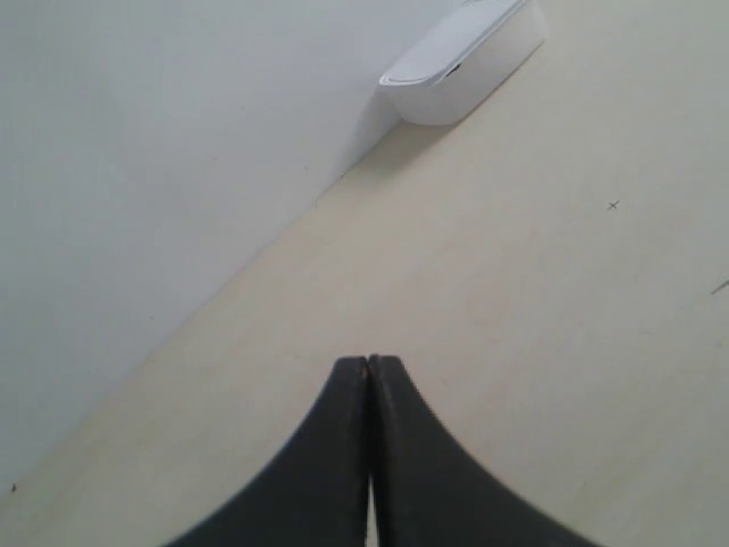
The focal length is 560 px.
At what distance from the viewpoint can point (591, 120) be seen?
483mm

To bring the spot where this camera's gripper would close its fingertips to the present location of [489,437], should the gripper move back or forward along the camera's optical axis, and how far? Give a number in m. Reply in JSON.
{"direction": "forward", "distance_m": 0.196}

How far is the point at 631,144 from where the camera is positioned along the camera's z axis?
0.428 meters

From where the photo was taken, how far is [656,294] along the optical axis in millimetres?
320

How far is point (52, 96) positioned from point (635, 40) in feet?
1.822

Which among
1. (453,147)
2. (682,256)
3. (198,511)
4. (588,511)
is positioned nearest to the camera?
(588,511)

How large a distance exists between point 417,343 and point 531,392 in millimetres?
103

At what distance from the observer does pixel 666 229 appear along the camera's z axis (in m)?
0.350

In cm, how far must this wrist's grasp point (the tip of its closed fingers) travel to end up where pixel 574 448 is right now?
20.6

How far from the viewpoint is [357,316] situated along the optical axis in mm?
474

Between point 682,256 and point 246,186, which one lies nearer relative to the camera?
point 682,256

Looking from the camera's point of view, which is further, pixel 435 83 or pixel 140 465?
pixel 435 83

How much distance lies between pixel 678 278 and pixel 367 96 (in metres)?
0.461

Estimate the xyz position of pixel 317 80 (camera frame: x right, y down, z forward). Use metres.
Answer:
(-0.053, -0.197, 0.660)

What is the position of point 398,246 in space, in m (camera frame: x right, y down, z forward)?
(0.033, -0.001, 0.516)

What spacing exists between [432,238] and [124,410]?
37.6 centimetres

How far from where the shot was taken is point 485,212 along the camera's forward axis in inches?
18.65

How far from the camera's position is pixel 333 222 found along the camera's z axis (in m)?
0.630

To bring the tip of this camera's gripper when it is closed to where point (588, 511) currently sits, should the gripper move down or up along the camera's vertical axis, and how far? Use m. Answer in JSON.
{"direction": "down", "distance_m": 0.088}

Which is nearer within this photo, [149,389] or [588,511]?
[588,511]

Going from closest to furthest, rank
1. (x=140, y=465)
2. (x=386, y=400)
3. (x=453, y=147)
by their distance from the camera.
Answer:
1. (x=386, y=400)
2. (x=140, y=465)
3. (x=453, y=147)

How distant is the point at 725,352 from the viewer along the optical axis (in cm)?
27.5

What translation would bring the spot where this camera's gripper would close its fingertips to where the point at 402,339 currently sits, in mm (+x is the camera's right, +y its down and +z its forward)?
(28, 36, 298)

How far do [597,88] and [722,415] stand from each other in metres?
0.343

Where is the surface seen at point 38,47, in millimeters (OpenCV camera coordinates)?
(-300, -186, 525)

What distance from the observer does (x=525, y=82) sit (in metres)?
0.605

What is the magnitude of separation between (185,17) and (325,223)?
25.7 cm
